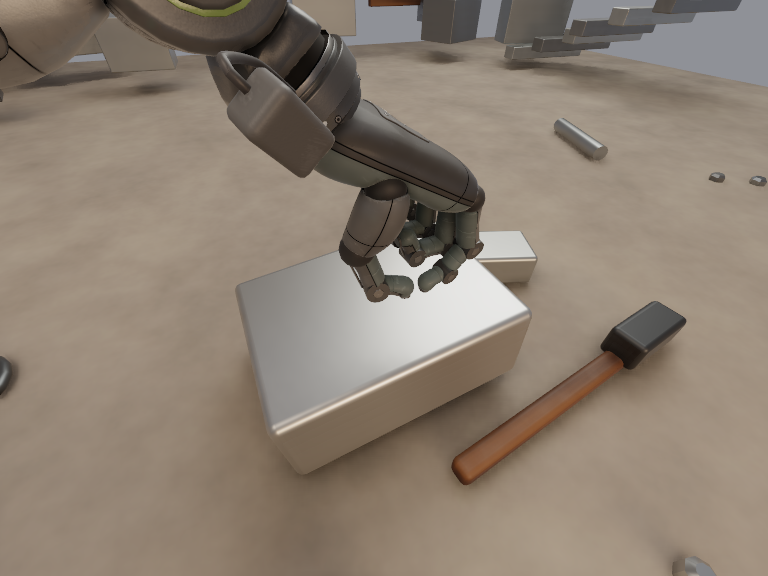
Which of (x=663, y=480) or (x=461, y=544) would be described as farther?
(x=663, y=480)

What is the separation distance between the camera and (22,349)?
50.6 centimetres

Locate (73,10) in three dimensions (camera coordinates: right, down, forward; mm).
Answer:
(-101, -91, 112)

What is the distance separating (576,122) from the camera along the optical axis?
4.262ft

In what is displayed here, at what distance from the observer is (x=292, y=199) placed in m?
0.842

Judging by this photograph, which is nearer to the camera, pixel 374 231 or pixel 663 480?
pixel 374 231

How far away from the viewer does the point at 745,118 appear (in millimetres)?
1362

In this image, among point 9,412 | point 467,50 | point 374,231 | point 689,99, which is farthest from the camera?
point 467,50

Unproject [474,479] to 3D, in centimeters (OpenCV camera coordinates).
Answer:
(9.7, 20.6, 37.0)

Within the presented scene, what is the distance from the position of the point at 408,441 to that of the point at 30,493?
41.4 centimetres

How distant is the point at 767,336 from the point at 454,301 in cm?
55.0

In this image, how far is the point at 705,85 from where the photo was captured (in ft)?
5.759

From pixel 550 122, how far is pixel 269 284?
1.313m

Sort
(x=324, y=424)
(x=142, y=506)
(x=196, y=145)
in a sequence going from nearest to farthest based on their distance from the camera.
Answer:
(x=324, y=424)
(x=142, y=506)
(x=196, y=145)

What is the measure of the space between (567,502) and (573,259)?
0.460 metres

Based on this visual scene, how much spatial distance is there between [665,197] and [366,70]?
1644mm

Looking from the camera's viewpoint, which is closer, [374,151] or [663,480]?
[374,151]

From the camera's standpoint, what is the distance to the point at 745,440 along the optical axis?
421mm

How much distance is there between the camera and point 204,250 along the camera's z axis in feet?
2.255

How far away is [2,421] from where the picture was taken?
0.426 meters

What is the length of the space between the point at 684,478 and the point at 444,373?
30.2cm

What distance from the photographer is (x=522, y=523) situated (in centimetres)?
35.5

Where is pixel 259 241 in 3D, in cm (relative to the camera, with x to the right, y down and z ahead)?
(-25.8, -9.6, 71.2)
